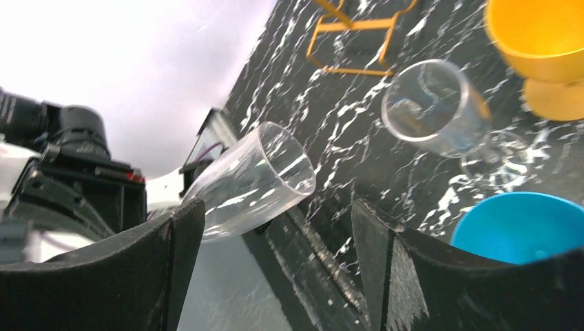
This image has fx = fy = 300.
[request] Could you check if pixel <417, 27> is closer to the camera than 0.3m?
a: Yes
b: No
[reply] b
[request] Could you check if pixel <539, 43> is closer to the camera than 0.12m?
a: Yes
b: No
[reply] b
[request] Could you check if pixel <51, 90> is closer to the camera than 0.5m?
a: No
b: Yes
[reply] a
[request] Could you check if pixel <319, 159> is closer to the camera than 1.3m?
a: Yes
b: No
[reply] a
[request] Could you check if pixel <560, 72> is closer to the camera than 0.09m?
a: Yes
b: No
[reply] b
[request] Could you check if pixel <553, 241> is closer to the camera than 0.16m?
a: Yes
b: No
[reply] b
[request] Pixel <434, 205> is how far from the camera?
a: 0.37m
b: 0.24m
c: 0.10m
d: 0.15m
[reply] a
